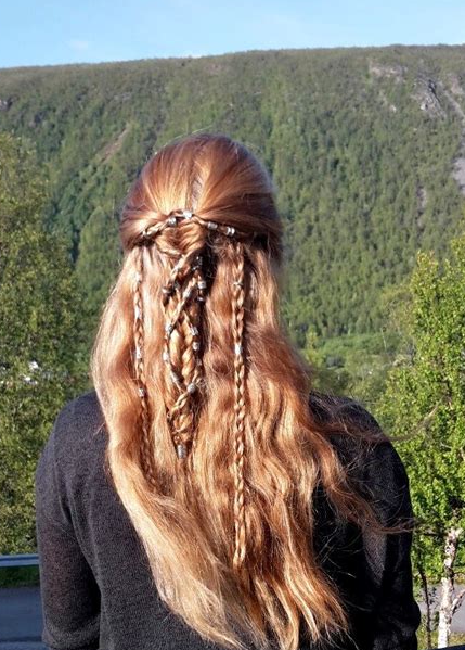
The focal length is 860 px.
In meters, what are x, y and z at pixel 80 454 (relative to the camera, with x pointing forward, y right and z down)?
(1.49, -0.26, 0.22)

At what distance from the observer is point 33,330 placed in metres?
21.2

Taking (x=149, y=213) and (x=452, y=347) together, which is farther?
(x=452, y=347)

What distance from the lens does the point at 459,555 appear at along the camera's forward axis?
57.8 ft

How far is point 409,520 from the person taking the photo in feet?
5.13

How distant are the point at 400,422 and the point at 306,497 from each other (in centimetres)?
1659

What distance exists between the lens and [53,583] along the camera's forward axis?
1579mm

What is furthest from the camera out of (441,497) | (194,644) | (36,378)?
(36,378)

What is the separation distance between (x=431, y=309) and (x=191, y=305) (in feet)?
61.3

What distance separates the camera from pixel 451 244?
22.7 m

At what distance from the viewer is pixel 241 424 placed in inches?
57.4

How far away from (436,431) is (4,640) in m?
10.3

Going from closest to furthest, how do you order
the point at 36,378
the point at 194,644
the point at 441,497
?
the point at 194,644 → the point at 441,497 → the point at 36,378

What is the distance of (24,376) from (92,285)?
57335 mm

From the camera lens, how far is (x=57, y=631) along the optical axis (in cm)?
162

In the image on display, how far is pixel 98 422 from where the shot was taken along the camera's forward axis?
1.51 metres

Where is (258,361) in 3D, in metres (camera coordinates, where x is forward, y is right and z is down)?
(1.49, 0.04, 0.06)

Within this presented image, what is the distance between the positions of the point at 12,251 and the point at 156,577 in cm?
2112

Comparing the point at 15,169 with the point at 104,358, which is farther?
the point at 15,169

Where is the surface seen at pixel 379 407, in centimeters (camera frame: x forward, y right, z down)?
(1967, 335, 187)

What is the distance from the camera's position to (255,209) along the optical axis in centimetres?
153

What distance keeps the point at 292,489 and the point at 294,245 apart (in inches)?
27.3

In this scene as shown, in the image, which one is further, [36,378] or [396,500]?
[36,378]
